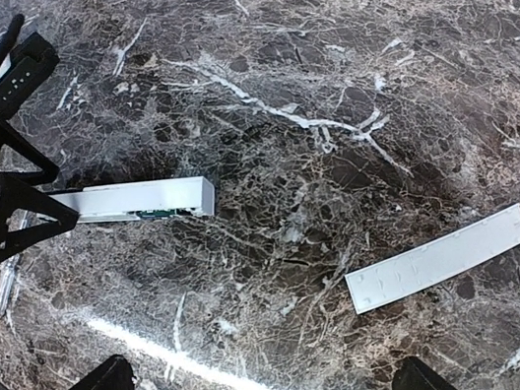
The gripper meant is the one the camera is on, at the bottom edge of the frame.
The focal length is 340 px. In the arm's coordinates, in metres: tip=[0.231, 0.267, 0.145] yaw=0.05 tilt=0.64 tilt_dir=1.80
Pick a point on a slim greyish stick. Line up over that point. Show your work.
Slim greyish stick: at (4, 284)
Going straight down, the gripper lands at: (290, 318)
Error right in the image ≈ -0.284 m
Error up in the image ≈ 0.009 m
Image right, in the arm's axes = (cos(yaw), sin(yaw)) = (cos(0.05), sin(0.05)) = (0.999, 0.050)
Image up, in the arm's axes = (-sin(yaw), cos(yaw)) = (-0.050, 0.999)
Move = error right × image right + error up × image up = -0.284 × (0.999, 0.050) + 0.009 × (-0.050, 0.999) = (-0.284, -0.005) m
New position = tip + move = (0.231, 0.267) + (-0.284, -0.005) = (-0.053, 0.262) m
Length of the move = √((-0.284)² + (-0.005)²) = 0.284 m
Lined up before moving (within 0.02 m)? 0.284 ≥ 0.02, so no
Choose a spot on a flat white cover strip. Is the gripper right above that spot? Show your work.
Flat white cover strip: at (438, 257)
Going straight down, the gripper lands at: (290, 318)
Error right in the image ≈ 0.106 m
Error up in the image ≈ 0.039 m
Image right, in the arm's axes = (cos(yaw), sin(yaw)) = (cos(0.05), sin(0.05)) = (0.999, 0.050)
Image up, in the arm's axes = (-sin(yaw), cos(yaw)) = (-0.050, 0.999)
Move = error right × image right + error up × image up = 0.106 × (0.999, 0.050) + 0.039 × (-0.050, 0.999) = (0.104, 0.044) m
New position = tip + move = (0.231, 0.267) + (0.104, 0.044) = (0.335, 0.311) m
Length of the move = √(0.104² + 0.044²) = 0.113 m
Lined up (within 0.02 m)? 0.113 ≥ 0.02, so no
